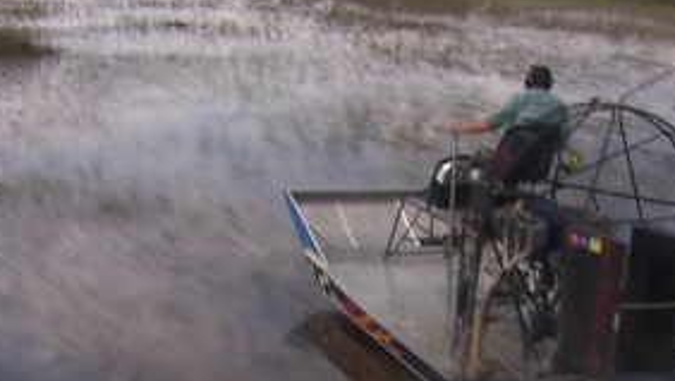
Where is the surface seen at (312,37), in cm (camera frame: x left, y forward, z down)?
(64, 2720, -384)

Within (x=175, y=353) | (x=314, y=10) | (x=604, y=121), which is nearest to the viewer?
(x=175, y=353)

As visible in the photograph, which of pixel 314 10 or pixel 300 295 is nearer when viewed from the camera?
pixel 300 295

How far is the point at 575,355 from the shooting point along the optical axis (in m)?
6.27

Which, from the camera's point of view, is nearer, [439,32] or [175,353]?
[175,353]

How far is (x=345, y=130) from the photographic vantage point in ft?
53.3

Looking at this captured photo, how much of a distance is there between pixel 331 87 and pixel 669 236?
14.1 meters

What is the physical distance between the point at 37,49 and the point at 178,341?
1648cm

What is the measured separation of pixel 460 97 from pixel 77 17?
51.1 ft

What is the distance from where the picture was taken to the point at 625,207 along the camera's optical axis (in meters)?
11.5

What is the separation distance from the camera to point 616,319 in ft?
19.8

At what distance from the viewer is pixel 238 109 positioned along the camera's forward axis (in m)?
17.7

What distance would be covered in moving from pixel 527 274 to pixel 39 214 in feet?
21.0

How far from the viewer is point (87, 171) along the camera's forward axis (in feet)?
44.5

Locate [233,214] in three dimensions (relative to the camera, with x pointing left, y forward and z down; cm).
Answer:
(116, 1183, 27)

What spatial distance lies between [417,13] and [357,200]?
23034 mm

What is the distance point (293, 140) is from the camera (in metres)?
15.6

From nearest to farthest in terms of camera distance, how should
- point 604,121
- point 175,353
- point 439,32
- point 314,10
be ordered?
point 175,353, point 604,121, point 439,32, point 314,10

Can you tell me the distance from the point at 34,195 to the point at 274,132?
4.44 m

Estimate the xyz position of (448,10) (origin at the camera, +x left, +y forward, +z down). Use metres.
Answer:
(-3.42, 33.28, -5.49)

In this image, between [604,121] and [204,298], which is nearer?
[204,298]

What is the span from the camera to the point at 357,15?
32526 millimetres

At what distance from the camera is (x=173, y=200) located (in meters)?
12.3
